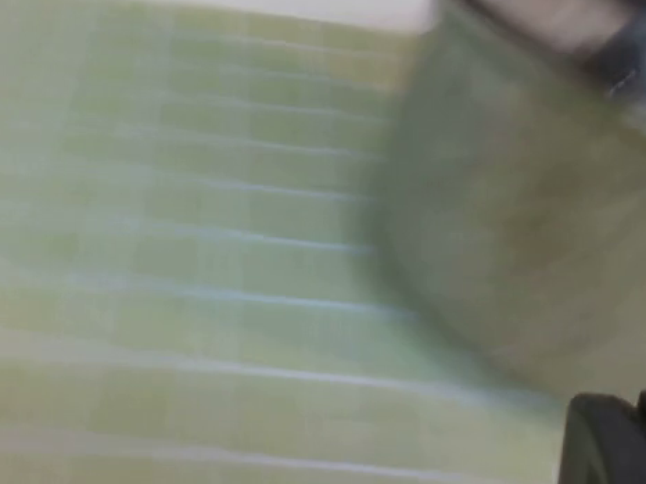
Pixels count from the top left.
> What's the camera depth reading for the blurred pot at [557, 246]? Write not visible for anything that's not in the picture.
0.309 m
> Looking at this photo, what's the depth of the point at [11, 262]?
0.359 m
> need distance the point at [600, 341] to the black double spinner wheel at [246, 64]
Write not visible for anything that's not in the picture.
not visible
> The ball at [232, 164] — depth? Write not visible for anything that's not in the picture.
not visible
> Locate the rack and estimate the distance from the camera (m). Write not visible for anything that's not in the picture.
not visible
